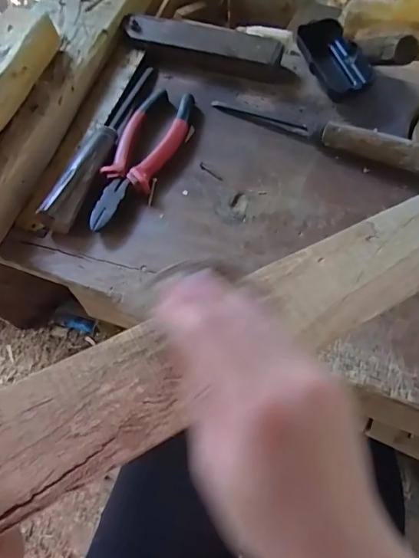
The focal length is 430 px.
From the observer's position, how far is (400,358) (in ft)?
1.178

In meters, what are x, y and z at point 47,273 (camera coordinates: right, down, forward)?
(-0.155, -0.006, 0.417)

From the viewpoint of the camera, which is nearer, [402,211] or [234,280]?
[234,280]

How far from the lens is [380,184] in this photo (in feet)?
1.406

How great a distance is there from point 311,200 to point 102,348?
0.270m

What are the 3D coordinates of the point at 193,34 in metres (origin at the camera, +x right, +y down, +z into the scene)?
(-0.018, -0.284, 0.502)

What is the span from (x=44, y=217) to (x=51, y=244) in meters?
0.030

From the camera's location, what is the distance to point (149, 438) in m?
0.219

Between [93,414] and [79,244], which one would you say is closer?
[93,414]

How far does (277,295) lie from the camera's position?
270mm

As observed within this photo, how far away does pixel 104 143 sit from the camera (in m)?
0.452

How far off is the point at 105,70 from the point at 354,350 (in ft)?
1.361

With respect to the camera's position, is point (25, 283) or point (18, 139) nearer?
point (18, 139)

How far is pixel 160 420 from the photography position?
0.225 metres

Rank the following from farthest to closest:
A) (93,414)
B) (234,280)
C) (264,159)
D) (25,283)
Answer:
1. (25,283)
2. (264,159)
3. (234,280)
4. (93,414)

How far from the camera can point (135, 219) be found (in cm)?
42.7

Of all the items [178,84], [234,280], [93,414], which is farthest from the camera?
[178,84]

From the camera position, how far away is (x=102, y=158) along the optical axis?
0.444 meters

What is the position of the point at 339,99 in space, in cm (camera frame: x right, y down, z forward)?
(13.8, -19.1, 45.9)

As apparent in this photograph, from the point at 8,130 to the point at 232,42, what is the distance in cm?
26.0

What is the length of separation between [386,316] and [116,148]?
12.35 inches

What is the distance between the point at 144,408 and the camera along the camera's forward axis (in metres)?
0.226

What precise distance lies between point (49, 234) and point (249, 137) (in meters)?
0.231
